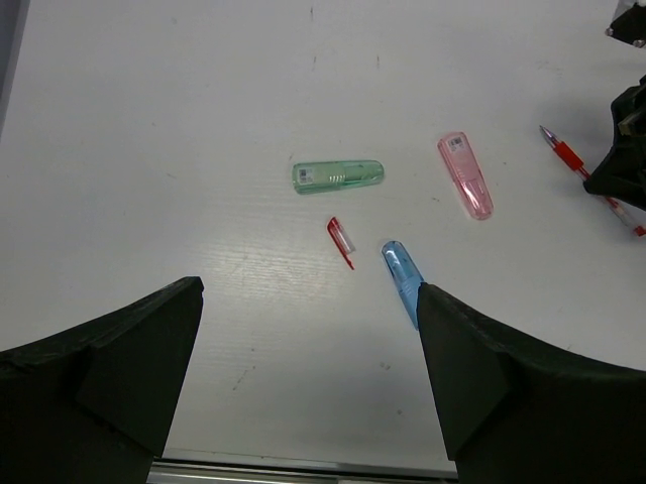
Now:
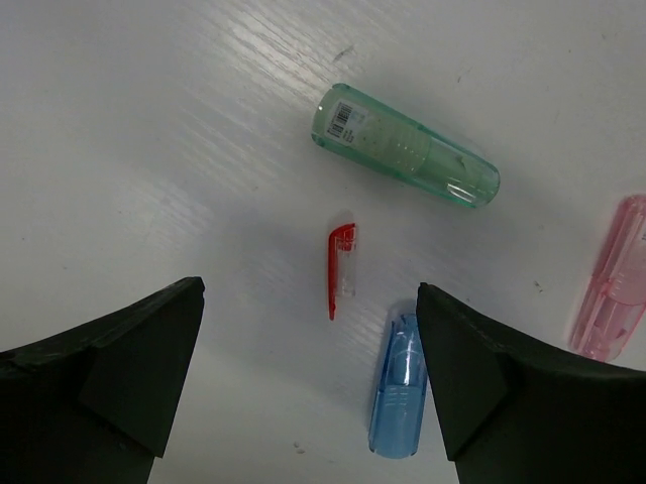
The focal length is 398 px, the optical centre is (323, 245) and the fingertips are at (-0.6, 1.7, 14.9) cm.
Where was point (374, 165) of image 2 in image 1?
[328, 188]
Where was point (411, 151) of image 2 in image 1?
[337, 176]
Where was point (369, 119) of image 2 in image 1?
[314, 169]
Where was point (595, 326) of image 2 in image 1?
[472, 199]
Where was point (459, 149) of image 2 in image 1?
[357, 162]
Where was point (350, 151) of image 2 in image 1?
[314, 186]
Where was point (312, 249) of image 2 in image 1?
[323, 240]
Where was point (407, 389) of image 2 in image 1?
[410, 280]
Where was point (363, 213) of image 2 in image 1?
[335, 211]
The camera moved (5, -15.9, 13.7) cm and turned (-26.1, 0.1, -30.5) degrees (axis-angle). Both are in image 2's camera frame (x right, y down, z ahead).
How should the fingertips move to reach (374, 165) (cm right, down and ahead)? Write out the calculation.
Same point in image 1: (328, 188)
Lens distortion: small
Without the rotation = (328, 188) rotated by (26.1, -0.1, 30.5) degrees = (416, -2)
Parallax in y = -2 - 165 = -167 px
Pixels from centre = -2 - 245 = -247 px
Depth = (focal length * move down - pixels from centre * move ahead) / parallax = (398 * (-15.9) - (-247) * 13.7) / (-167) = (-6328.2 - (-3383.9)) / (-167) = -2944.3 / (-167) = 17.6 cm
Right of the camera = (x - centre x) * depth / focal length = (374 - 323) * 17.6 / 398 = 2.3 cm
Down from the camera = (y - centre y) * depth / focal length = (165 - 245) * 17.6 / 398 = -3.5 cm
From the fingertips = (right, down, depth) - fingertips = (2.3, -3.5, 17.6) - (-0.6, 1.7, 14.9) = (2.9, -5.2, 2.7) cm
Would closing now pinch that exact spot? no
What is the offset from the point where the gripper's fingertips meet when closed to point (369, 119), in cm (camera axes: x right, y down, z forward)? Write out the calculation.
Same point in image 1: (314, 169)
Lens distortion: small
Without the rotation = (314, 169) rotated by (26.1, -0.1, 30.5) degrees = (415, -36)
Parallax in y = -36 - 119 = -155 px
Pixels from centre = -36 - 245 = -281 px
Depth = (focal length * move down - pixels from centre * move ahead) / parallax = (398 * (-15.9) - (-281) * 13.7) / (-155) = (-6328.2 - (-3849.7)) / (-155) = -2478.5 / (-155) = 16.0 cm
Right of the camera = (x - centre x) * depth / focal length = (369 - 323) * 16.0 / 398 = 1.8 cm
Down from the camera = (y - centre y) * depth / focal length = (119 - 245) * 16.0 / 398 = -5.1 cm
From the fingertips = (right, down, depth) - fingertips = (1.8, -5.1, 16.0) - (-0.6, 1.7, 14.9) = (2.4, -6.8, 1.1) cm
Would closing now pinch that exact spot? no
